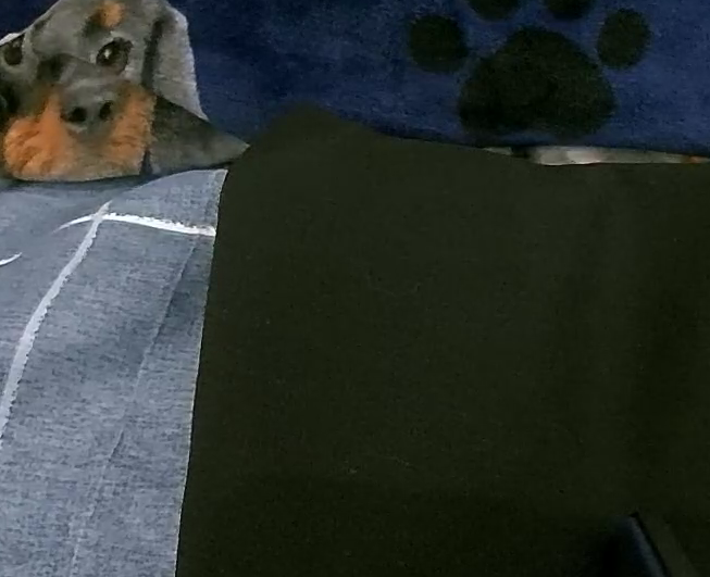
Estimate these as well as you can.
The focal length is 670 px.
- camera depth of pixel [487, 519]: 10.8 centimetres.
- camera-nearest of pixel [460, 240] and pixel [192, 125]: Pixel [460, 240].
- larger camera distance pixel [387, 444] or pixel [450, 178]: Pixel [450, 178].
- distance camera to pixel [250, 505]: 10.6 centimetres.
